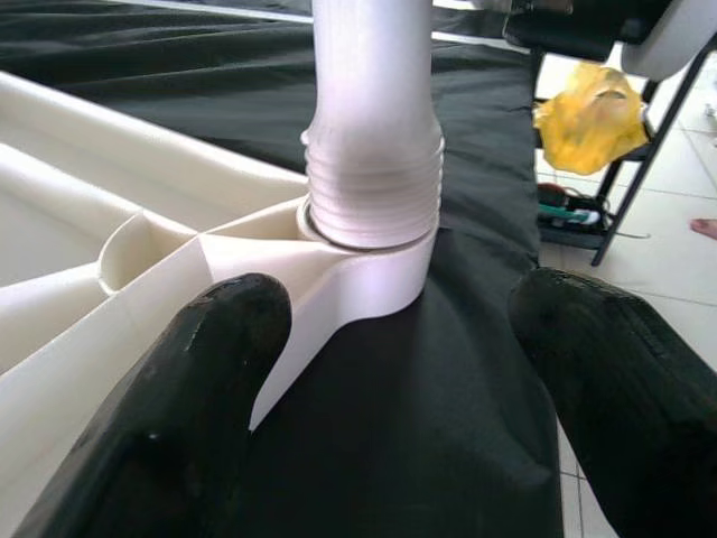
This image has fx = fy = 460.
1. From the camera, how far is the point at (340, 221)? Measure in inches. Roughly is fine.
7 inches
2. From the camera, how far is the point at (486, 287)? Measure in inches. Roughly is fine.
9 inches
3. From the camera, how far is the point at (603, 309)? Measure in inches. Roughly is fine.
3 inches
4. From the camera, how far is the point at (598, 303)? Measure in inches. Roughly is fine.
3 inches
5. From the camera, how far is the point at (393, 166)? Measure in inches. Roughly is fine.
7 inches
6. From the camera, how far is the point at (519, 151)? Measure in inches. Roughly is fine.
15 inches
